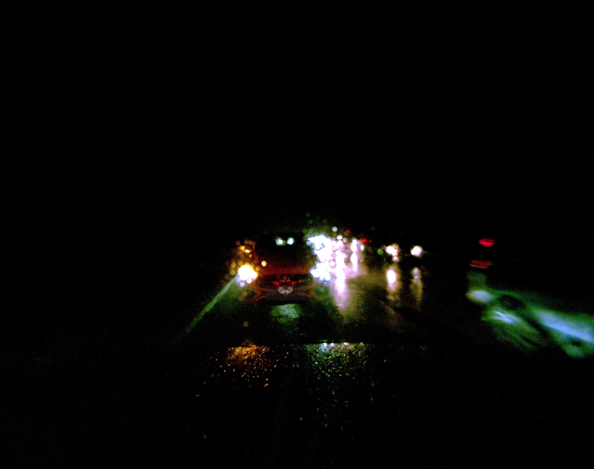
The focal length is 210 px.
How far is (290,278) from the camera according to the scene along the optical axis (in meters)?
3.80

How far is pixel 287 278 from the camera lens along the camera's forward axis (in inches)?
150

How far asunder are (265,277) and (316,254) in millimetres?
1298

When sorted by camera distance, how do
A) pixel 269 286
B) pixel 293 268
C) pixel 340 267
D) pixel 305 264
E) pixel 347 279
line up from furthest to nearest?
pixel 340 267, pixel 347 279, pixel 305 264, pixel 293 268, pixel 269 286

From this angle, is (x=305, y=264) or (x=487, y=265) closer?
(x=487, y=265)

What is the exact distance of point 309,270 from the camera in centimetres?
415

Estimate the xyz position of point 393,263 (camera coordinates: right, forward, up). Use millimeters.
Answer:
(5193, 11359, -1458)

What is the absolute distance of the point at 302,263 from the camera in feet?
14.6

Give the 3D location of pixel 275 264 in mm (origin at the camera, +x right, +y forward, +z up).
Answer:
(-487, 4383, -586)

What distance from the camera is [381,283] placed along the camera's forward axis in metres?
6.67

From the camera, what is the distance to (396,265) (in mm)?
11058

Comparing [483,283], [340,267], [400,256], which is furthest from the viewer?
[400,256]

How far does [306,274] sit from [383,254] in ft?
28.9

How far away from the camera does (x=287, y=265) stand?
4.26 metres

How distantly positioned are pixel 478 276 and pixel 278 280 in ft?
9.63

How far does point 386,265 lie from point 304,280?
8.52 meters

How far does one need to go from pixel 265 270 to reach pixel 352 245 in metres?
17.5

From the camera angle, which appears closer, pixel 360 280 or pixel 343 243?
pixel 360 280

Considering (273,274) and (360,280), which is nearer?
(273,274)

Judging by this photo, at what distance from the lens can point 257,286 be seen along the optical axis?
3733 millimetres

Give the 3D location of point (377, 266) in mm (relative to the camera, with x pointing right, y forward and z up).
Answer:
(4061, 10697, -1510)

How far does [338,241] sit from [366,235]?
48.7m

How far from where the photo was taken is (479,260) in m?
2.85
